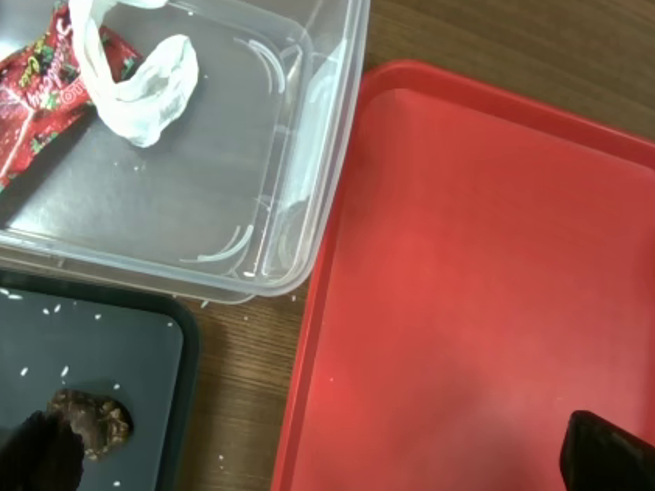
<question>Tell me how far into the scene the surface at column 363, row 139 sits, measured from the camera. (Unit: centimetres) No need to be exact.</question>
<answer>34 centimetres</answer>
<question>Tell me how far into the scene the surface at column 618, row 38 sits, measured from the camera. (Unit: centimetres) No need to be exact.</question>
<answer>42 centimetres</answer>
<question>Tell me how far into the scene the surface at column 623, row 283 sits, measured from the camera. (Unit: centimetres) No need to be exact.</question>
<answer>38 centimetres</answer>
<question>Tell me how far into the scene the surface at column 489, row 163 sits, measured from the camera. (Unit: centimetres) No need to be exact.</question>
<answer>36 centimetres</answer>
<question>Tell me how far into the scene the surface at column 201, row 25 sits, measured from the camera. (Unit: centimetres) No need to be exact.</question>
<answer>32 centimetres</answer>
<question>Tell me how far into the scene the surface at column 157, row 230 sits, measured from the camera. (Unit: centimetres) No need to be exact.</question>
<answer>30 centimetres</answer>
